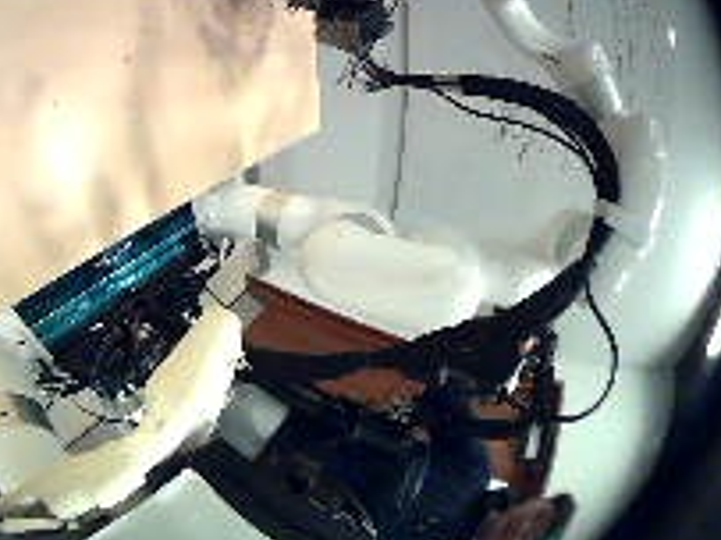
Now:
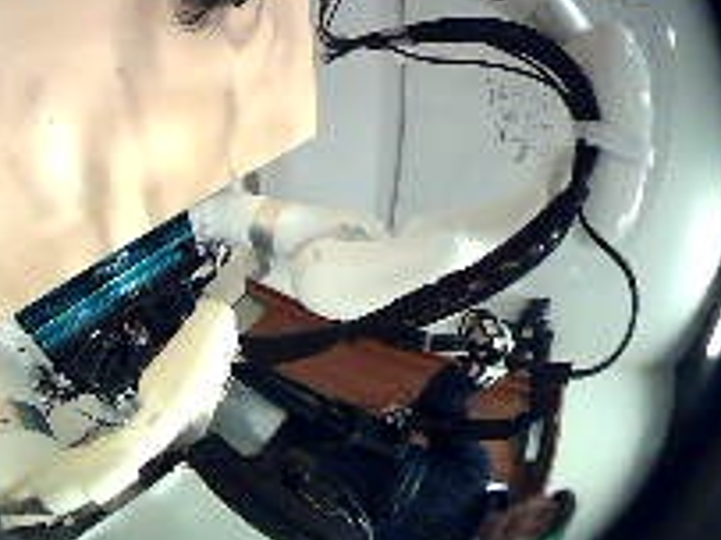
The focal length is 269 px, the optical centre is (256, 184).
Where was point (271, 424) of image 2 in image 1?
[273, 421]
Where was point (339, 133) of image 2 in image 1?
[341, 130]
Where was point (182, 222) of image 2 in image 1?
[185, 214]
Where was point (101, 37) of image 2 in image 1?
[106, 28]
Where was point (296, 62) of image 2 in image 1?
[301, 58]
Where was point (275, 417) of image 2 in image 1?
[277, 414]
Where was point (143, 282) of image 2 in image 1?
[145, 275]
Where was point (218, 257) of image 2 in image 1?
[221, 250]
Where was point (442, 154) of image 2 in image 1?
[444, 151]
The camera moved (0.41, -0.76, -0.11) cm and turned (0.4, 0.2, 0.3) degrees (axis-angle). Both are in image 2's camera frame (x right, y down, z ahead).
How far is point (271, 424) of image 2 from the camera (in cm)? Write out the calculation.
Match in image 1: (273, 421)
Lens distortion: too large to triangulate
Depth ≈ 52.5 cm
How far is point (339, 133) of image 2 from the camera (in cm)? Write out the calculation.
Match in image 1: (341, 130)
Lens distortion: small
With the camera's turn undone = (341, 130) rotated by (-0.4, -0.2, -0.3) degrees = (340, 132)
Shift in x = 340 − 339 = 1 px, too small to triangulate
Depth ≈ 117.7 cm
